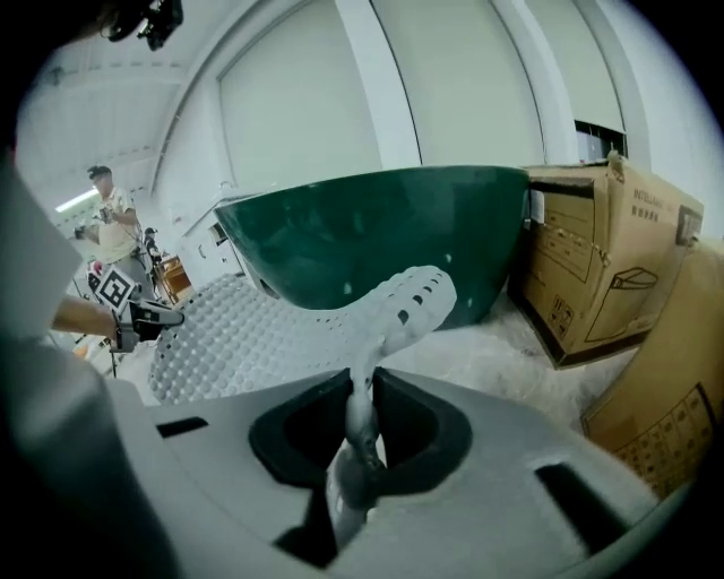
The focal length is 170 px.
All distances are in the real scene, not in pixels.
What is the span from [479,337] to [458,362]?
13.8cm

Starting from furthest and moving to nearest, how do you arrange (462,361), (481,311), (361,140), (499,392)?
(361,140)
(481,311)
(462,361)
(499,392)

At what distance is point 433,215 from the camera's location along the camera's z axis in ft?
1.190

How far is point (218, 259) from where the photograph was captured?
1044 millimetres

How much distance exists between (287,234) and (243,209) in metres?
0.172

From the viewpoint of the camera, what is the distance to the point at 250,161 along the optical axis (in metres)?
1.234

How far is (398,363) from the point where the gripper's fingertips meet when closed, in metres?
0.483

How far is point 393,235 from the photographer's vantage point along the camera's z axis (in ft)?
1.331

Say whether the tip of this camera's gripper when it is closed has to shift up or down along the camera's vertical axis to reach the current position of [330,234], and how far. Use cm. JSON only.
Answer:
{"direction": "up", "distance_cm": 18.8}

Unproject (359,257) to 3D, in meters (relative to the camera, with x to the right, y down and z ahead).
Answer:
(-0.011, -0.079, 0.457)

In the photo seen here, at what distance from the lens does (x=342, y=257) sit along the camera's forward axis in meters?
0.465

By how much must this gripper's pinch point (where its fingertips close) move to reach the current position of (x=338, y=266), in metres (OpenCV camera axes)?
(-0.063, -0.111, 0.377)

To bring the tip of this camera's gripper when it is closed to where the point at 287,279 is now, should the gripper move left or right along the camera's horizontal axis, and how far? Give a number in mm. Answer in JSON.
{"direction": "left", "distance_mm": 249}

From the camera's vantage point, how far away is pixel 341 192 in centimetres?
36.7

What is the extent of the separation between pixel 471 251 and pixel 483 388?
0.379m

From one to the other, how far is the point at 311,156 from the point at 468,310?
4.553 ft

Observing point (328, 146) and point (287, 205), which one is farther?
point (328, 146)

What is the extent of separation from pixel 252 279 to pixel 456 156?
1475 mm

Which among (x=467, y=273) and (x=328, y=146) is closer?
(x=467, y=273)

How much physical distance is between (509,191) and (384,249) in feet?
1.152

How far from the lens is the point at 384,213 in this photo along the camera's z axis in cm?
37.8

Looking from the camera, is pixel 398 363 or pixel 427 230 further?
pixel 398 363

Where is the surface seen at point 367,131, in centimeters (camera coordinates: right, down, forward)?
(2.5, -97.9, 86.3)

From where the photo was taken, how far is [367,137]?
34.70 inches

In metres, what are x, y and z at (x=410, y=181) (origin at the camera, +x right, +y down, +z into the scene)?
(0.102, -0.228, 0.330)

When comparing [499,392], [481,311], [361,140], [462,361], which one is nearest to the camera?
[499,392]

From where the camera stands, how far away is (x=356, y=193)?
36.3 centimetres
